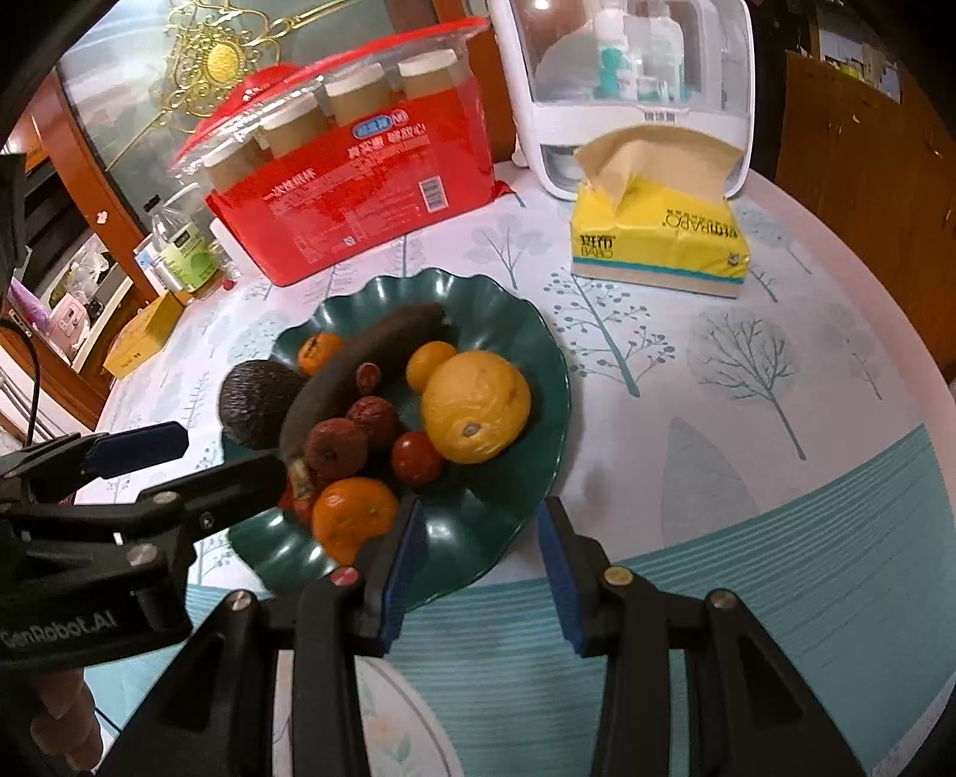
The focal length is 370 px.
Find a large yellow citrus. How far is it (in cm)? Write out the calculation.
Position in the image: (474, 406)
Edge pixels: (428, 436), (521, 373)
Size in the image = √((521 - 428)² + (436 - 373)²) = 112 px
True size ≈ 5.3 cm
Depth = focal length × true size / size in the image = 370 × 5.3 / 112 = 17.5 cm
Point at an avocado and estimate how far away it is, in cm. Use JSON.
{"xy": [254, 401], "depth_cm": 19.5}
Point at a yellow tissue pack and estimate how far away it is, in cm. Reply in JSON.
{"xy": [656, 238], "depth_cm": 20.6}
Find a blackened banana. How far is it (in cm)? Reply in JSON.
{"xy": [355, 360], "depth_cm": 21.1}
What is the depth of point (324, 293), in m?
0.330
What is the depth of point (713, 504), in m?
0.156
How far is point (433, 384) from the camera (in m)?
0.174
